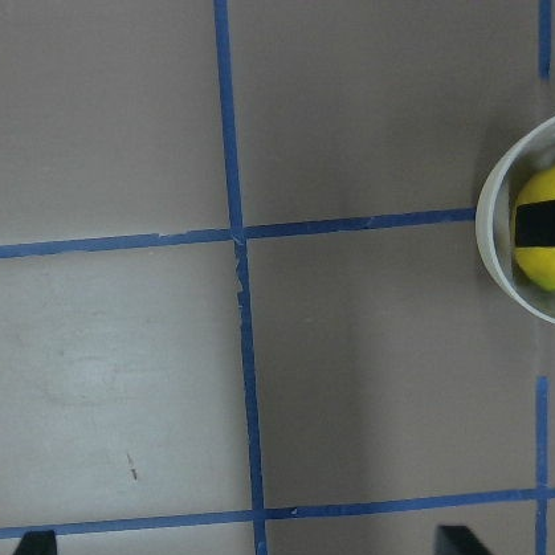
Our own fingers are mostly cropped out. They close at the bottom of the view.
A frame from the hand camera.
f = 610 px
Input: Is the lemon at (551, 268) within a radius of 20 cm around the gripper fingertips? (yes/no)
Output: No
